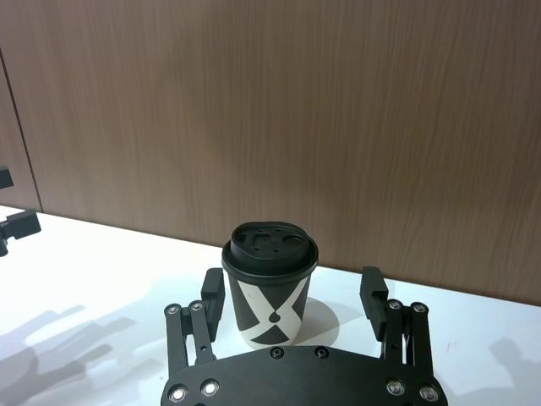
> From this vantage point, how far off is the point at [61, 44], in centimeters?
That's 47.4 centimeters.
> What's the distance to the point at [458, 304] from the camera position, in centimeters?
Its depth is about 38.7 centimeters.
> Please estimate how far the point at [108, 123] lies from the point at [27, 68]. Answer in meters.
I'd say 0.162 meters.
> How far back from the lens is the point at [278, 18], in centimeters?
The camera is 36.6 centimeters from the point at [278, 18].
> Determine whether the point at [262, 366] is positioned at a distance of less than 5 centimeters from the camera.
no
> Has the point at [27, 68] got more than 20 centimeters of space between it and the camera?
yes
